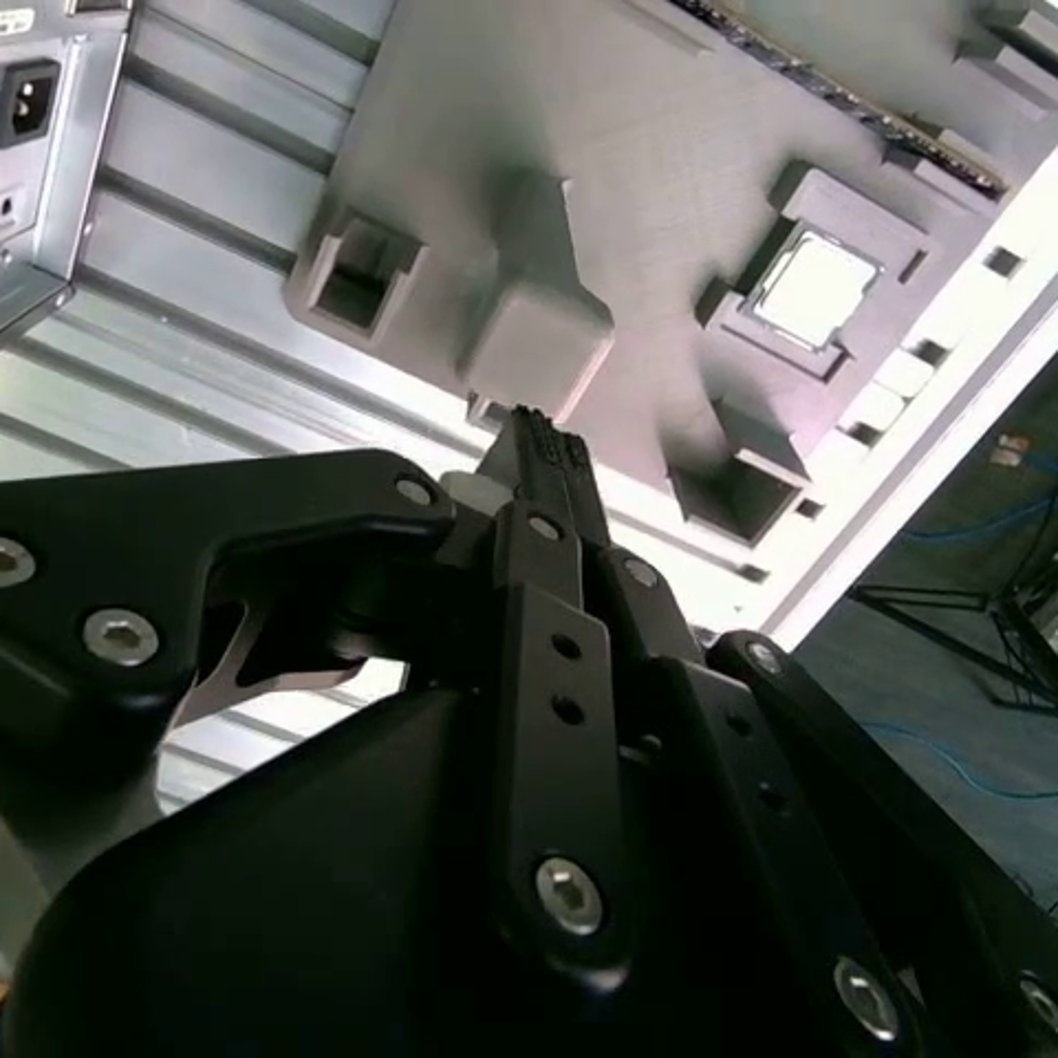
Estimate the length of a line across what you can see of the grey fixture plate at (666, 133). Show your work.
Actual size ~ 21.7 cm
Edges: (360, 103), (891, 351)
Apparent size = sqrt((891 - 360)**2 + (351 - 103)**2) = 586 px
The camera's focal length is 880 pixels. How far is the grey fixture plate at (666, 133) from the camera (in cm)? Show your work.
Distance = focal length * actual size / apparent size = 880 * 21.7 / 586 = 32.6 cm
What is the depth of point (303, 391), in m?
0.360
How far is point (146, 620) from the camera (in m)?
0.077
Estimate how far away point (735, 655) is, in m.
0.118
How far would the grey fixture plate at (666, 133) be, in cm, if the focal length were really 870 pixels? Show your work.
Distance = focal length * actual size / apparent size = 870 * 21.7 / 586 = 32.2 cm
